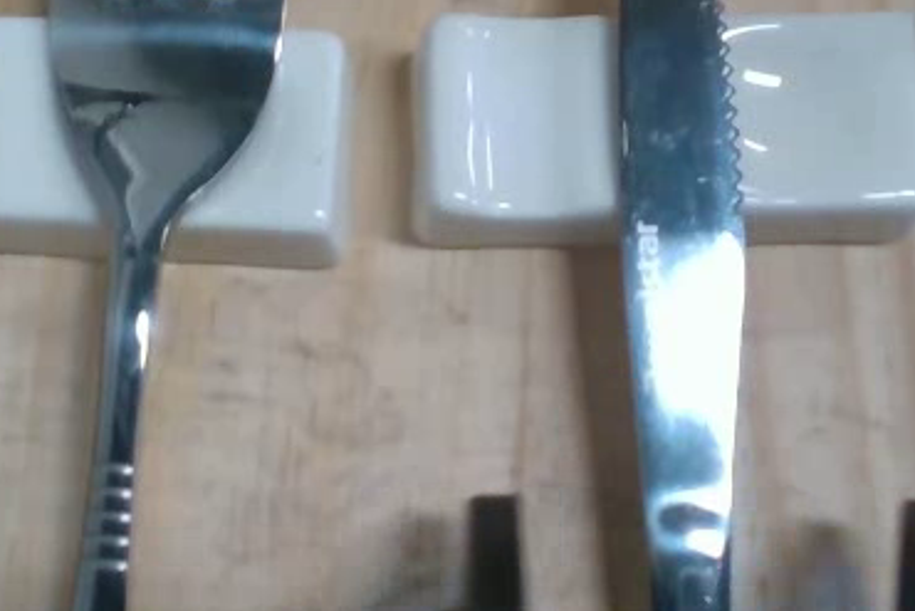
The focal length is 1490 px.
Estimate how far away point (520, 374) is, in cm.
22.7
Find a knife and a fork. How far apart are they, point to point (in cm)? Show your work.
Knife: pixel (678, 119), depth ≈ 21.7 cm
Fork: pixel (161, 70), depth ≈ 21.1 cm
Difference in the image plane ≈ 7.4 cm
Depth difference = 21.7 - 21.1 = 0.6 cm
Straight-line distance = √(difference in the image plane² + depth difference²) = √(7.4² + 0.6²) = 7.4 cm
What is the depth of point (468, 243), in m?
0.226
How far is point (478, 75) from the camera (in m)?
0.220
